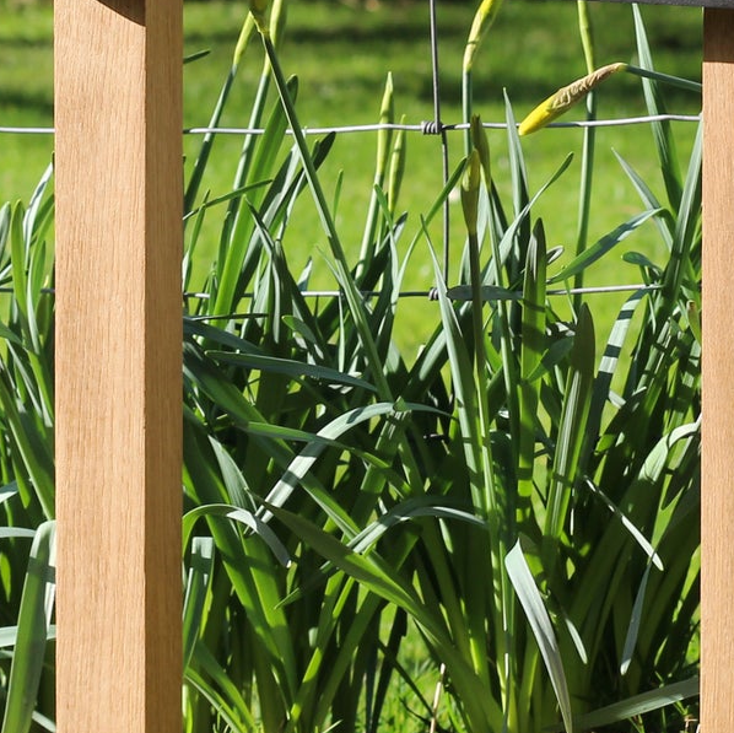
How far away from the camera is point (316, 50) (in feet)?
52.9

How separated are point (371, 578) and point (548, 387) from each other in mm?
332

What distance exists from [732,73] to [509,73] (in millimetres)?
11117

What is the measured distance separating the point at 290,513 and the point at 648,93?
29.7 inches

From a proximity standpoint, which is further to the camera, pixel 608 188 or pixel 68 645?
pixel 608 188

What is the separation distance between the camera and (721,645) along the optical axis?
136 inches

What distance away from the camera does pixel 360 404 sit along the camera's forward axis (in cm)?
419

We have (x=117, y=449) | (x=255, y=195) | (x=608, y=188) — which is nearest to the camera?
(x=117, y=449)

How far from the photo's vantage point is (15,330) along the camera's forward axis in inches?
165

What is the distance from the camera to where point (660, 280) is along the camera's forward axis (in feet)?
13.3

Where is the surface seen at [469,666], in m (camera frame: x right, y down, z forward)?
(0.10, 0.29, 4.12)

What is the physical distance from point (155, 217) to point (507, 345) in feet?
1.40

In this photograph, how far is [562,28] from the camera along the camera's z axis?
16530mm

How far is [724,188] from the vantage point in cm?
337

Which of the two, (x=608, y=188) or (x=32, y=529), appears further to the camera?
(x=608, y=188)

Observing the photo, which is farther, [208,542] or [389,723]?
[389,723]

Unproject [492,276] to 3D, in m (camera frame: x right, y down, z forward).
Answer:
(0.13, -0.09, 4.28)

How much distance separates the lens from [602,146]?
12.4 meters

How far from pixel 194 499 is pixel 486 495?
403mm

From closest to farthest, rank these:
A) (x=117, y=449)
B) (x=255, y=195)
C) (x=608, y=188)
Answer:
1. (x=117, y=449)
2. (x=255, y=195)
3. (x=608, y=188)

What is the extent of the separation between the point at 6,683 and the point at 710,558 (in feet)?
3.38

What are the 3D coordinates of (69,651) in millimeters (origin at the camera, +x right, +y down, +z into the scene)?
(-263, 251, 3795)

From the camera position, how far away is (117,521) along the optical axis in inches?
147
